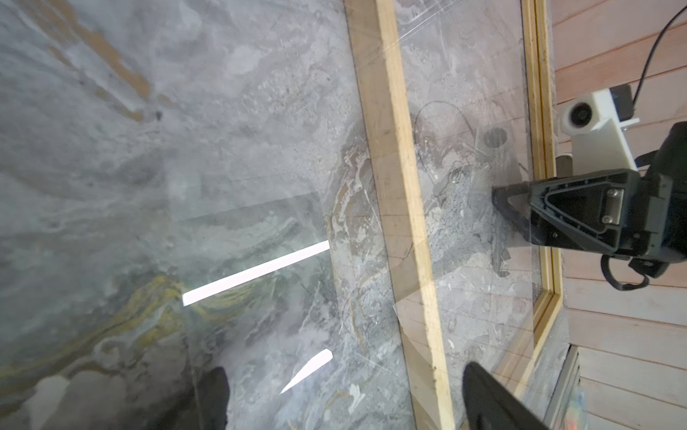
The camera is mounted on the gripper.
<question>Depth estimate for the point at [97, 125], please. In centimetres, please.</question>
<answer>7.8 cm</answer>
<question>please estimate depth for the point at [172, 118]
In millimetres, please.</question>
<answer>90 mm</answer>
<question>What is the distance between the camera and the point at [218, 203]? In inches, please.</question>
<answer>3.8 in</answer>
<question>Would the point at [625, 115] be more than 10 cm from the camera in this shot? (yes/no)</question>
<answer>Yes</answer>
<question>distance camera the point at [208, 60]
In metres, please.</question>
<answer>0.098 m</answer>
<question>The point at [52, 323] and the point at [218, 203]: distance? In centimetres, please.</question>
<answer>5.3 cm</answer>
